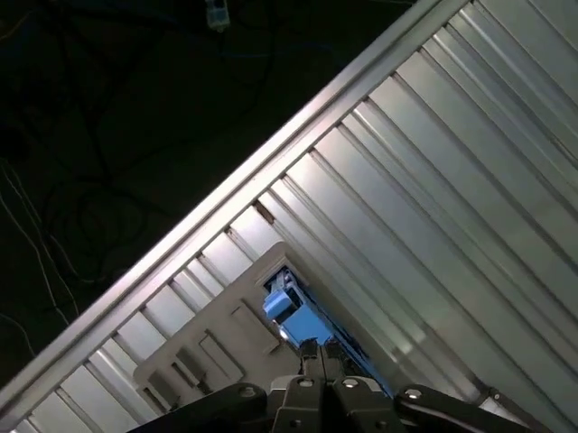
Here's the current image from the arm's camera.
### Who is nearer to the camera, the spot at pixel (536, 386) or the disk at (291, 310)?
disk at (291, 310)

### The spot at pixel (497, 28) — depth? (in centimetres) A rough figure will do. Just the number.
38

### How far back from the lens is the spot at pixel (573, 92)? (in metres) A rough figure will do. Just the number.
0.38

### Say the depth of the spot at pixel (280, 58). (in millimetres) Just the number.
1186

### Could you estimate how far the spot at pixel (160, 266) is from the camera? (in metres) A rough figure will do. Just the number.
0.37

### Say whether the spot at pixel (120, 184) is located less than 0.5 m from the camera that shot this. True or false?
False

